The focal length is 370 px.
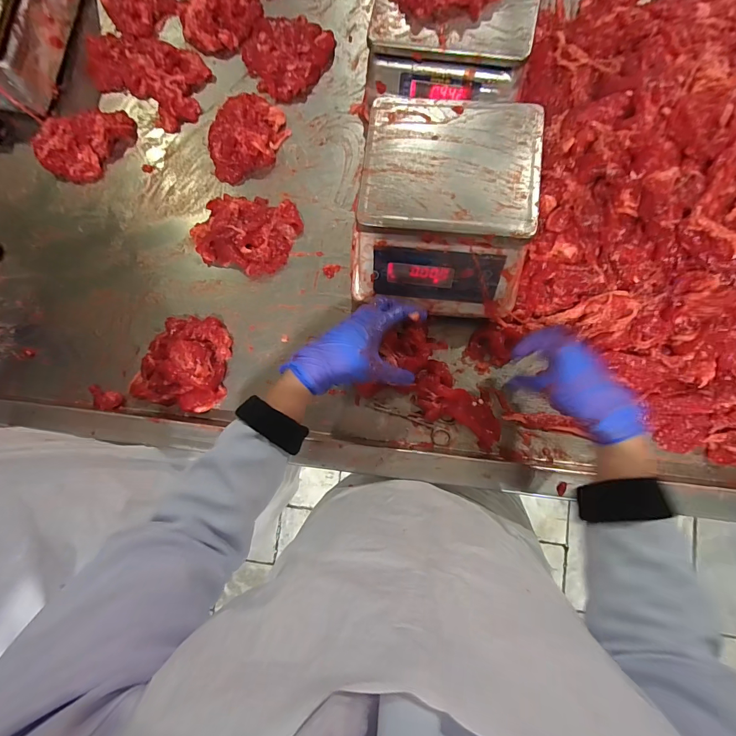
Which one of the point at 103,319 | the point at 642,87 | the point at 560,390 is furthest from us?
the point at 103,319

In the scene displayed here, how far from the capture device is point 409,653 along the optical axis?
0.152m

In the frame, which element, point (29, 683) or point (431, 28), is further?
point (431, 28)

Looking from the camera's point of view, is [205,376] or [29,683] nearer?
[29,683]

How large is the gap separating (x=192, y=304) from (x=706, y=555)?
66.42 inches

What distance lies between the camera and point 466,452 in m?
0.521

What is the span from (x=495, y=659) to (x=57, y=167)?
0.879 m

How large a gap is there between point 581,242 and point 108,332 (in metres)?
0.730

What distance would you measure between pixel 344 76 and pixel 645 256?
21.84 inches

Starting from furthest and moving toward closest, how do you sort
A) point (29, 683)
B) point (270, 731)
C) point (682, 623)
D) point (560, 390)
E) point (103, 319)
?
point (103, 319) > point (560, 390) > point (682, 623) > point (29, 683) > point (270, 731)

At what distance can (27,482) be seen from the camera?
366mm

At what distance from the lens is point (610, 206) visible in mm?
484

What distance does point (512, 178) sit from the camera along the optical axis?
1.383ft

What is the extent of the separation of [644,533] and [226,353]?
545mm

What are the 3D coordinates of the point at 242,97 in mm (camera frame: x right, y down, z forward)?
(-204, -439, 592)

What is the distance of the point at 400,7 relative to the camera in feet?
1.635

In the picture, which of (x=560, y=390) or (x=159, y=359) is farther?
(x=159, y=359)

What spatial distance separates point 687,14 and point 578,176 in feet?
0.973

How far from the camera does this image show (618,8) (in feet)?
1.846

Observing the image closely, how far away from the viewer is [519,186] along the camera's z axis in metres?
0.420

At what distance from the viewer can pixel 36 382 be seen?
589 millimetres

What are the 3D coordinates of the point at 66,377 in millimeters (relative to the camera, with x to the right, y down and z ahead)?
(-485, 15, 588)

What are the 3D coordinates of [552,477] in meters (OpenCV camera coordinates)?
(0.239, 0.142, 0.473)
